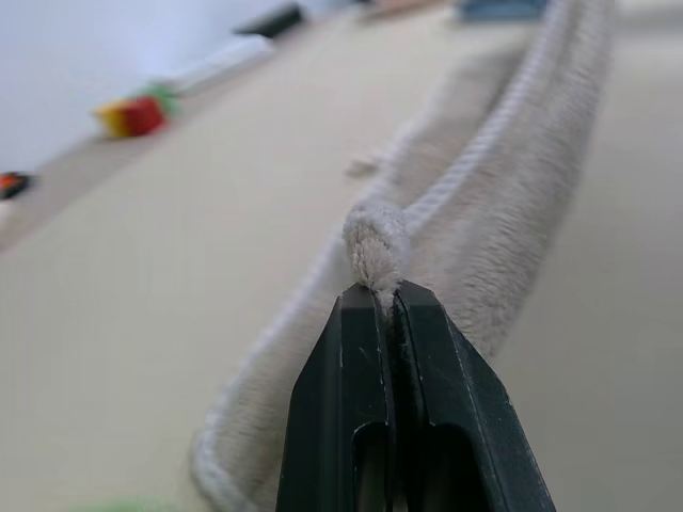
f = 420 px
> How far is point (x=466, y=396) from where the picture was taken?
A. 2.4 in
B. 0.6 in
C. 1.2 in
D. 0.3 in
A
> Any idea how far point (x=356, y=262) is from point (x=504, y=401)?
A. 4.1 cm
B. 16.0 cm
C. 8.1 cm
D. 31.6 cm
A
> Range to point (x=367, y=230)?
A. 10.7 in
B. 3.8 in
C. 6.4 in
B
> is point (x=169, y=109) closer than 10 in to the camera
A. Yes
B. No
B
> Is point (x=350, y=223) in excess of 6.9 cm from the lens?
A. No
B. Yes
B
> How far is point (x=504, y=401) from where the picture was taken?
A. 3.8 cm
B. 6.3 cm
B
